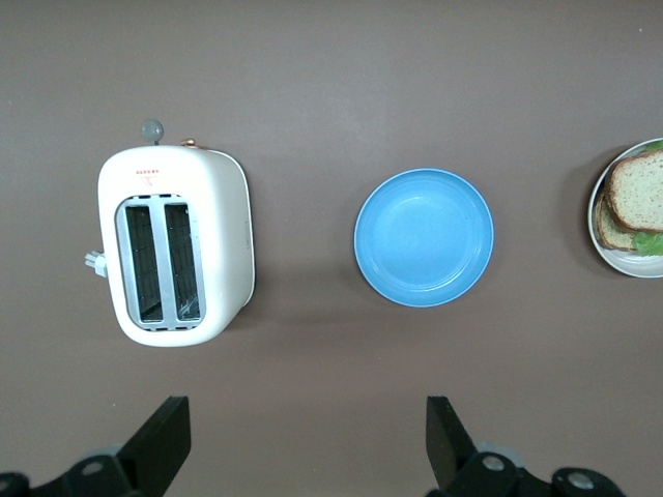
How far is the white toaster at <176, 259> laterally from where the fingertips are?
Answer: Left 166 millimeters.
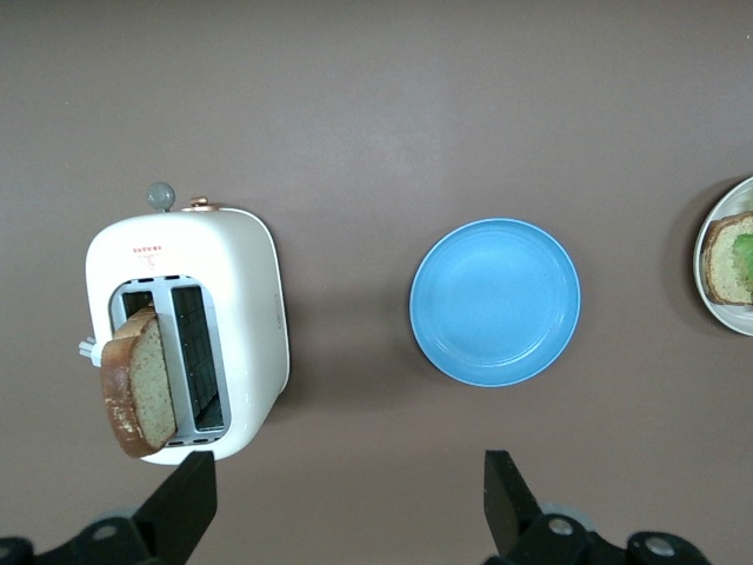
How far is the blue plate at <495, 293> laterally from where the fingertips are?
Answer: Right 147 millimeters.
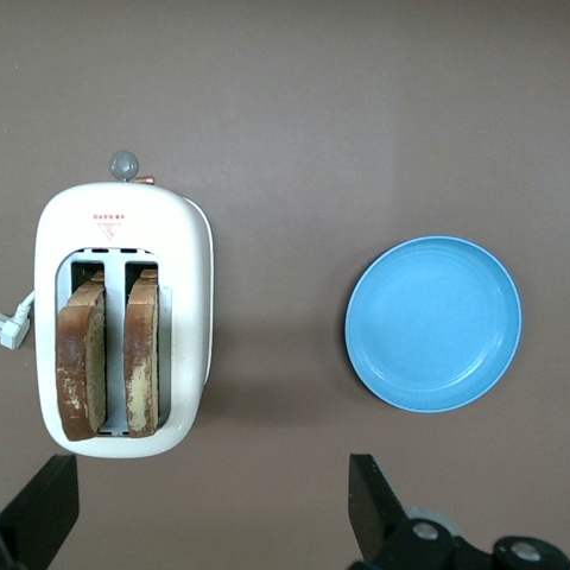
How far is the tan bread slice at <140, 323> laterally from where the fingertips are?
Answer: Left 57 millimeters.
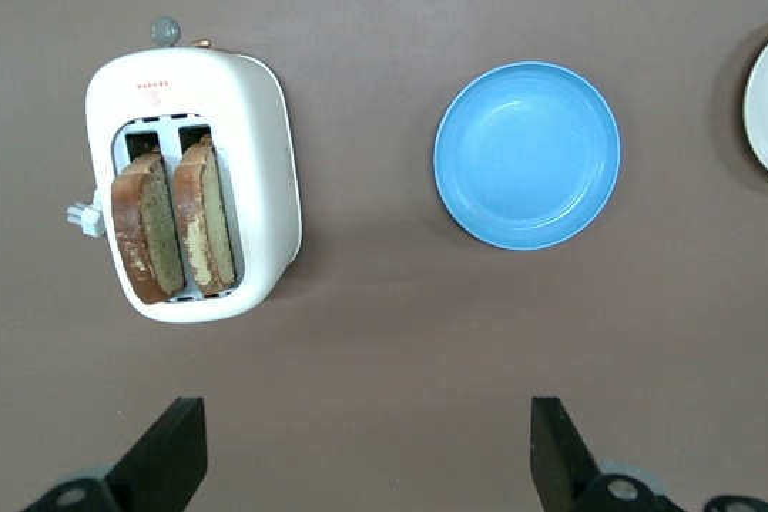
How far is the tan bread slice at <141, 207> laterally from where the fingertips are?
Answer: Left 173 millimeters.
